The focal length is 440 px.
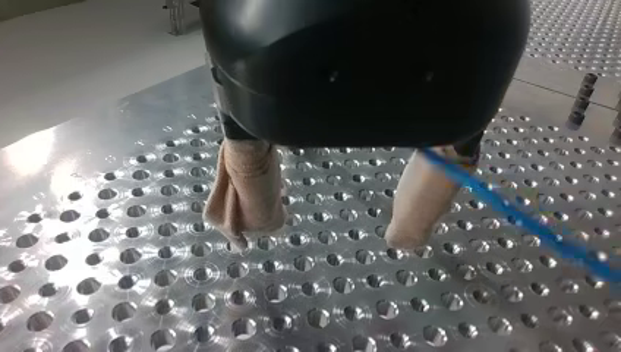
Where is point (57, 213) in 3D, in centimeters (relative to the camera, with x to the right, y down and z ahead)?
(-11.7, 1.1, 20.2)

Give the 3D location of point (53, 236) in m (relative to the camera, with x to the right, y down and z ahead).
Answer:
(-0.112, 0.020, 0.191)

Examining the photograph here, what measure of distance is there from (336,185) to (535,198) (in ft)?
0.36

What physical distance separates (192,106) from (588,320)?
0.801 feet

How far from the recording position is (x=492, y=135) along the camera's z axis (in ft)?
0.98

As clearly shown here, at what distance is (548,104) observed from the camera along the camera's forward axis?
13.55 inches

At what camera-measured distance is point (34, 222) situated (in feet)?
0.65

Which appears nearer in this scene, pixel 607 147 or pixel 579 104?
pixel 607 147

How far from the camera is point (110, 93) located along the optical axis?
166.7 centimetres

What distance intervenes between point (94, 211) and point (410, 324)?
0.486 ft

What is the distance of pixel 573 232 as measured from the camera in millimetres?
227

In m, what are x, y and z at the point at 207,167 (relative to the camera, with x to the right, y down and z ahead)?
(-0.058, -0.012, 0.240)

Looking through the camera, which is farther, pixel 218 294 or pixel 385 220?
pixel 385 220

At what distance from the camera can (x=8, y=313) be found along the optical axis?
0.527 ft

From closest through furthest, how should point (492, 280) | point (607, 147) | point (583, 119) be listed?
point (492, 280) < point (607, 147) < point (583, 119)

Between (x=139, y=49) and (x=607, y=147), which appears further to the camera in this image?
(x=139, y=49)

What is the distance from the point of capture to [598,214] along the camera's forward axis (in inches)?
9.46

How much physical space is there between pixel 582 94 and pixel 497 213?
199mm

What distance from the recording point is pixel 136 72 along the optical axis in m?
1.81

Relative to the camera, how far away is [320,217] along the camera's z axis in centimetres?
22.0

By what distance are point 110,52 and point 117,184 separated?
6.543ft

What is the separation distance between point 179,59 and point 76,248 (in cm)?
193.2

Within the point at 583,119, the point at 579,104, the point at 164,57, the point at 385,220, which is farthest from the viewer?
the point at 164,57
